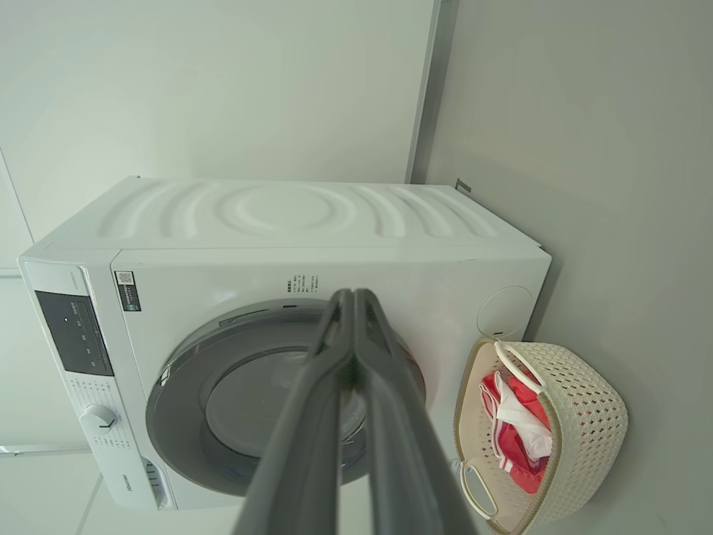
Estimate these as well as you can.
Between the spot at (191, 158) and the spot at (706, 422), which is nearer the lens? spot at (706, 422)
What distance is there between the spot at (235, 156) and the spot at (191, 158) in m? Leave out the unit. 0.116
Estimate the real-world distance between the spot at (105, 155) and the spot at (123, 33). Report lengths in m. Leave out the unit. 0.280
